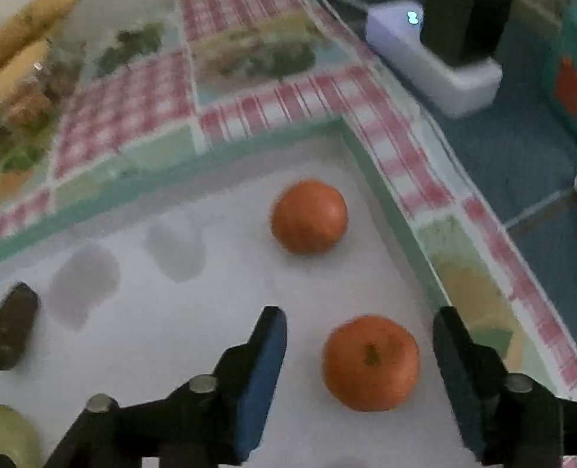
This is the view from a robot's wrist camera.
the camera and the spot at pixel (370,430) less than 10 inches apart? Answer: yes
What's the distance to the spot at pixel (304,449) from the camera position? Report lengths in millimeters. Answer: around 140 millimeters
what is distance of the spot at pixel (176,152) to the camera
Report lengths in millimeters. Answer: around 223 millimeters
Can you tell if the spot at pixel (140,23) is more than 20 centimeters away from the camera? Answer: yes
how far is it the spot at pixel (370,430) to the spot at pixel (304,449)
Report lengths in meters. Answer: around 0.030 meters
